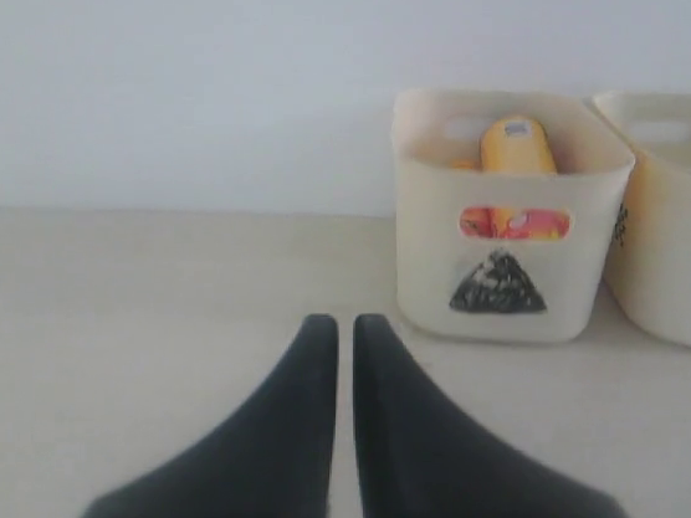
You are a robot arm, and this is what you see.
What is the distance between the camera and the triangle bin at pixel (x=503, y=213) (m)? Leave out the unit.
0.459
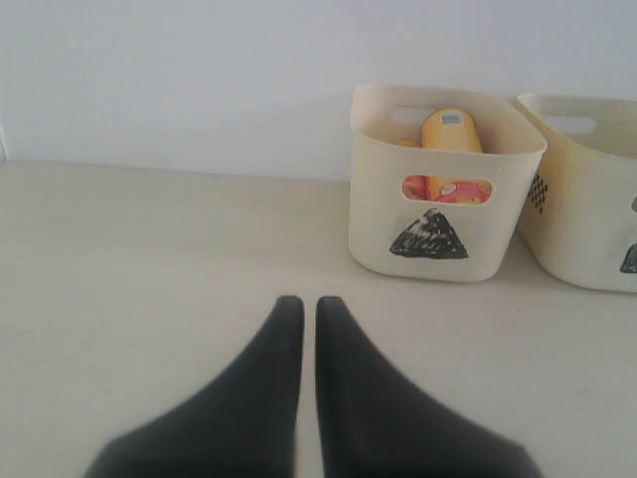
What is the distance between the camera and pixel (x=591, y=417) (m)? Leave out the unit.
0.350
